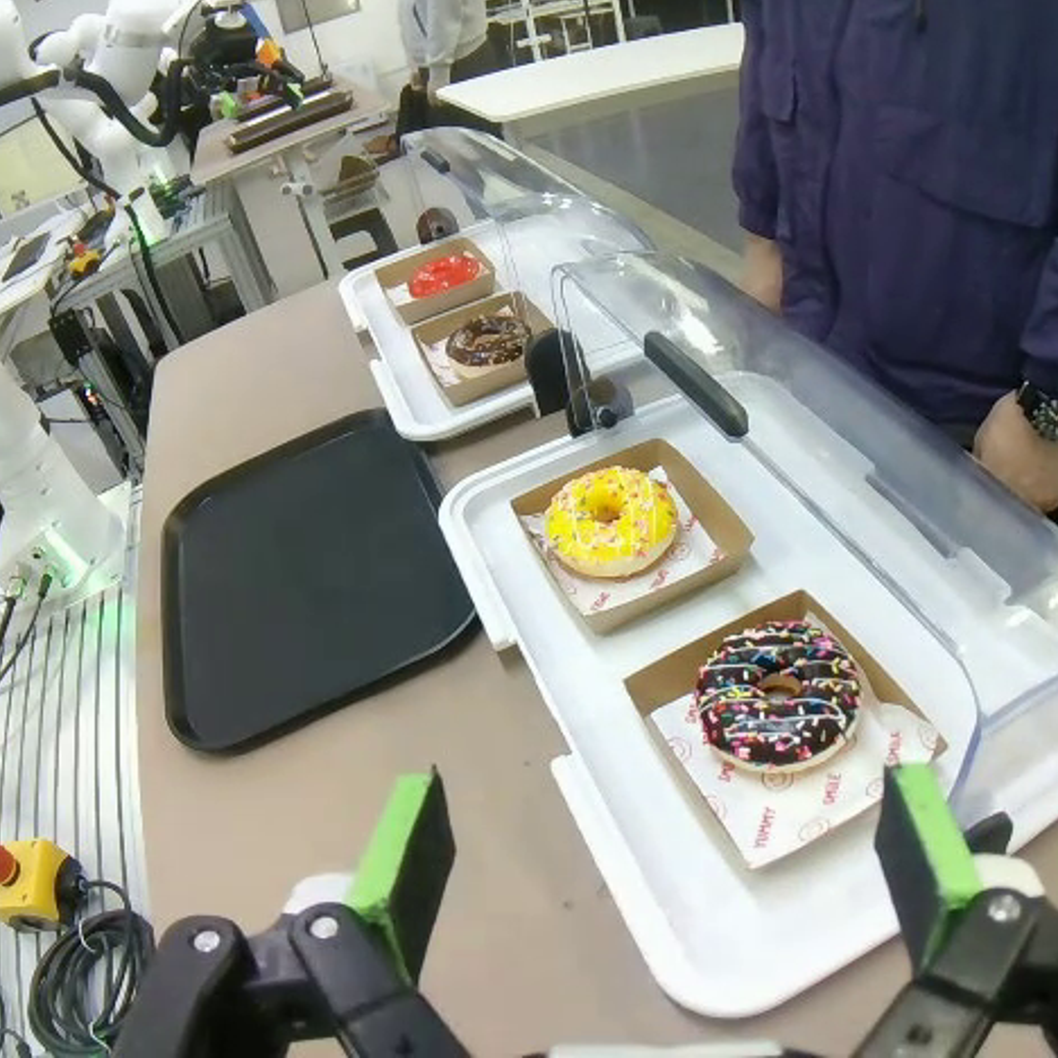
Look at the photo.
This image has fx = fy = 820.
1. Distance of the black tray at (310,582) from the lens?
68.0 centimetres.
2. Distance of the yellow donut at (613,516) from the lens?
59.0 centimetres.
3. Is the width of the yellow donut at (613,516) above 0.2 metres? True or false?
False.
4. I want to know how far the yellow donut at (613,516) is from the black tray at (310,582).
28.2 centimetres.
